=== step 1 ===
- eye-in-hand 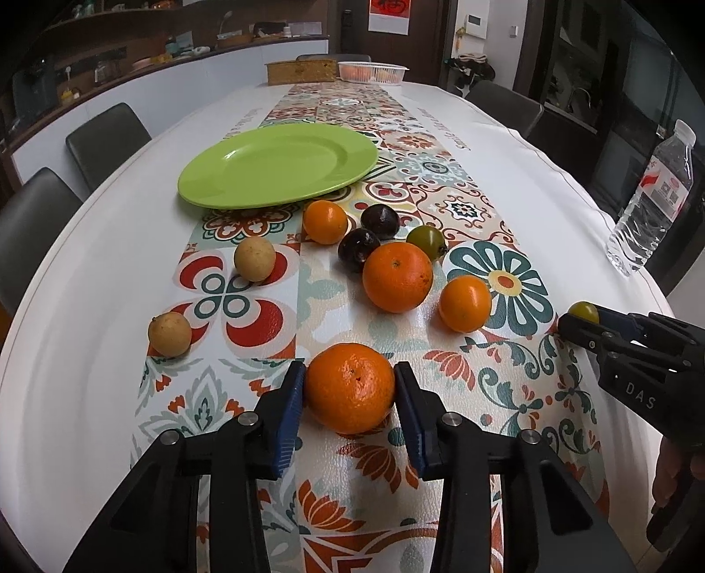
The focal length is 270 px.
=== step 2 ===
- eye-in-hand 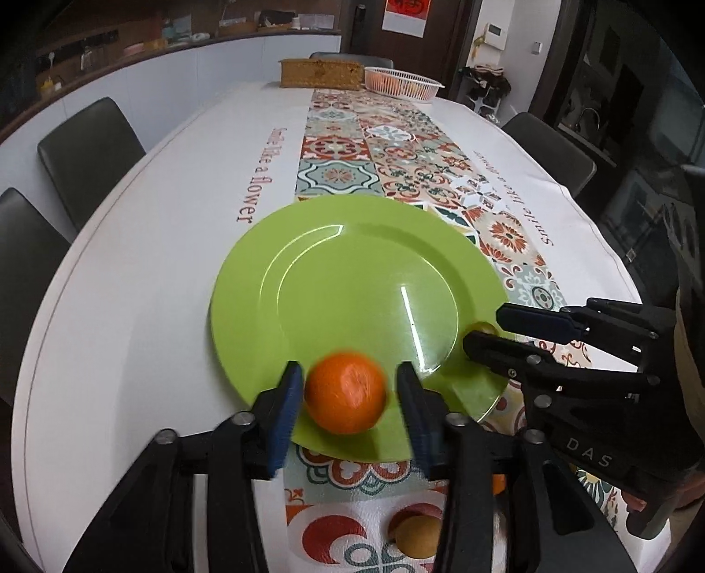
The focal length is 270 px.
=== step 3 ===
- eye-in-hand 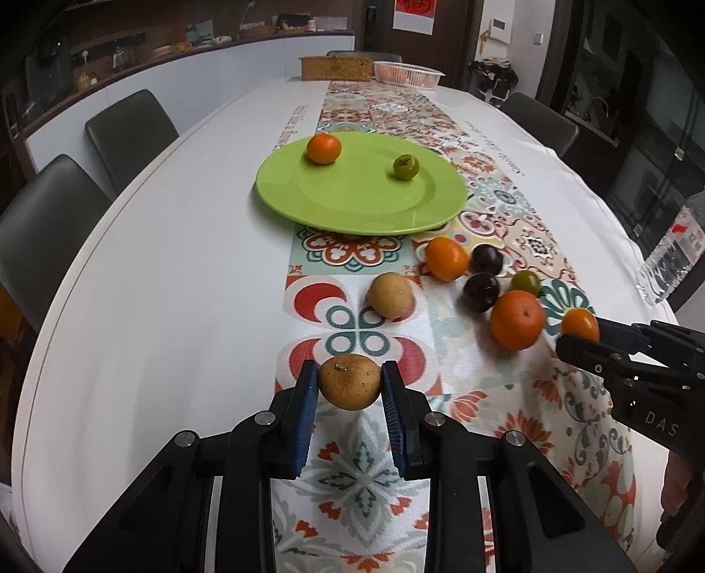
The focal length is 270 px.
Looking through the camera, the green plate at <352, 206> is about 0.242 metres away.
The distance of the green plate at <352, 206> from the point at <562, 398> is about 0.243 metres.
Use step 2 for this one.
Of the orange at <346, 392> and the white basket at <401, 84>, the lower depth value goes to the orange.
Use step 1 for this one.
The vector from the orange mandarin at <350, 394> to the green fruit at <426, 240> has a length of 0.117 metres.
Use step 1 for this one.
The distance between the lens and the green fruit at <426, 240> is 0.172 metres.
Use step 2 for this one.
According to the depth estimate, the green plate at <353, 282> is 0.205 metres from the camera.
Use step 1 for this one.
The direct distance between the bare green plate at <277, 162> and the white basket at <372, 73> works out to 0.812 metres.
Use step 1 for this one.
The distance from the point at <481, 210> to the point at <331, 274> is 0.172 metres.
